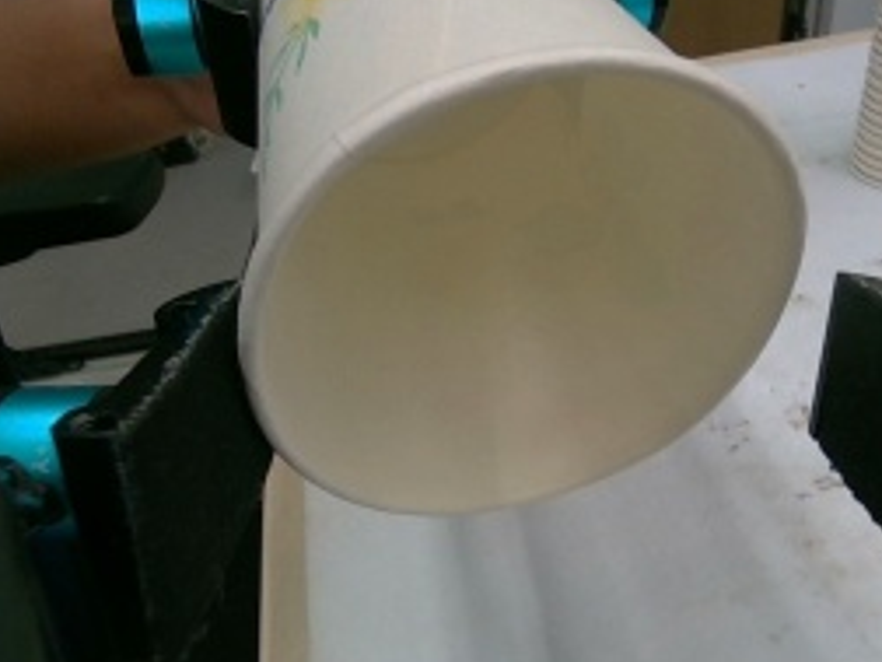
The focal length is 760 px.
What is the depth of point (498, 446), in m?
0.128
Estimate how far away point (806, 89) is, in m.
0.515
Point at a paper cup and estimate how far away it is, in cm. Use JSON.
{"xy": [456, 85], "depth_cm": 7.7}
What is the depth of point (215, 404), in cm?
8.6
